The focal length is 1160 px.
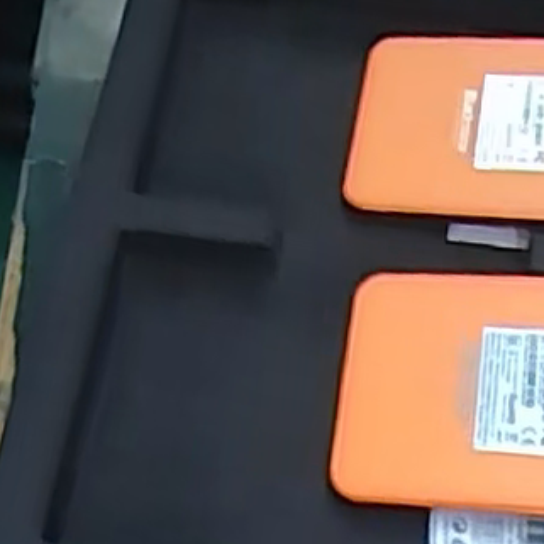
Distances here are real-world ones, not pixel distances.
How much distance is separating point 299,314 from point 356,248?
0.104 feet

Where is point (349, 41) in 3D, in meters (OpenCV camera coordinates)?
(0.029, -0.086, 0.429)

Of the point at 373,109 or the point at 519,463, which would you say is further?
the point at 373,109

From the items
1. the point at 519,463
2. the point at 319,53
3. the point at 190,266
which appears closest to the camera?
the point at 519,463

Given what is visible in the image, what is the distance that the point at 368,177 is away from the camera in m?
0.397

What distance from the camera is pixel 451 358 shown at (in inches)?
14.32

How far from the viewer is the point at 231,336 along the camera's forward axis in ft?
1.238

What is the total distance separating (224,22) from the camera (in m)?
0.429

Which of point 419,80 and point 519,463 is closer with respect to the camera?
point 519,463

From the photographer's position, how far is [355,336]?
1.227 feet

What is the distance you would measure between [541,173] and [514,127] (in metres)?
0.021

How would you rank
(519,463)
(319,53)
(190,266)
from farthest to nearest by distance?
(319,53) → (190,266) → (519,463)

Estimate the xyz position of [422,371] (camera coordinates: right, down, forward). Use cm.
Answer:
(4.7, 3.1, 36.3)

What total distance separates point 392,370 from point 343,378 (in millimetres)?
16

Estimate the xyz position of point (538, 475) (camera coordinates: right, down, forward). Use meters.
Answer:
(0.078, 0.059, 0.340)

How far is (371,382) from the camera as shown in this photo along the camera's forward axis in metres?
0.364

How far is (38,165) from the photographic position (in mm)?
426

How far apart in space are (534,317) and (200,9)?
169 millimetres

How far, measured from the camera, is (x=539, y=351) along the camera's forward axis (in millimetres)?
354

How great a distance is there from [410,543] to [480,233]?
0.105m

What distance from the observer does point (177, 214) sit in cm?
38.2

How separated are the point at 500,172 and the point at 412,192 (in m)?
0.031
